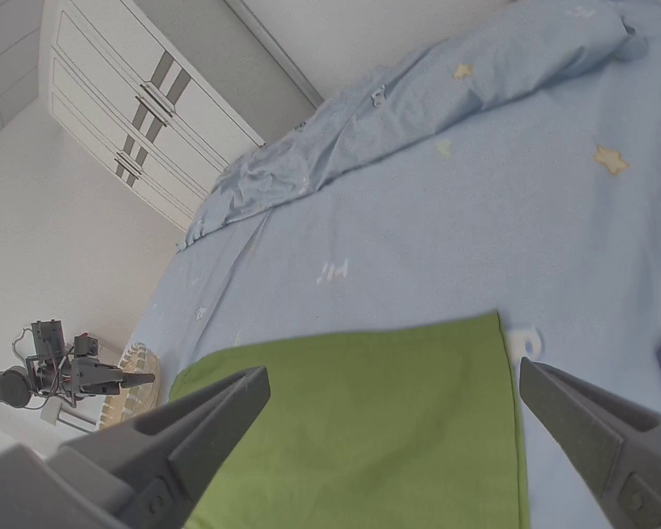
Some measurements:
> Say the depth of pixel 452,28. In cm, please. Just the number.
87.4
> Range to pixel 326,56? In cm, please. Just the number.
122.5
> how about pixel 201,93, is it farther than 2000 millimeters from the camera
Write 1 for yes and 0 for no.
0
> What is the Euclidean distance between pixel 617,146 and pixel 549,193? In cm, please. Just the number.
9.4
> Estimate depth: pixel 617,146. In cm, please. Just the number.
15.1
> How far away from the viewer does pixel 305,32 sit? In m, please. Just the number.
1.137
